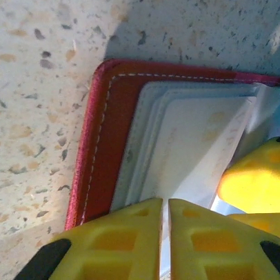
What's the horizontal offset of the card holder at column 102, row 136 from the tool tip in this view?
1.6 centimeters to the left.
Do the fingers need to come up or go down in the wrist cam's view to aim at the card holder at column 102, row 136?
Up.
